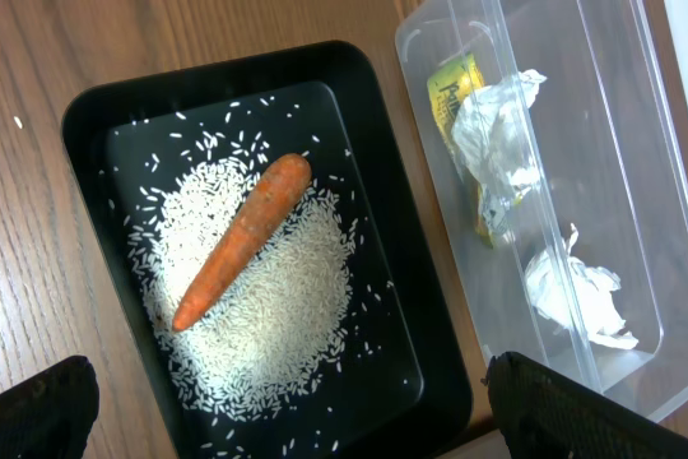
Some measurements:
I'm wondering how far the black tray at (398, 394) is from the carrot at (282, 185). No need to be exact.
about 18cm

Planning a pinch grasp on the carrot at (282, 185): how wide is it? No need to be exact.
about 2cm

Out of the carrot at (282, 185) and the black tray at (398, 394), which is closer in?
the carrot

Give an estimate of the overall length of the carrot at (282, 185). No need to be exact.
about 12cm

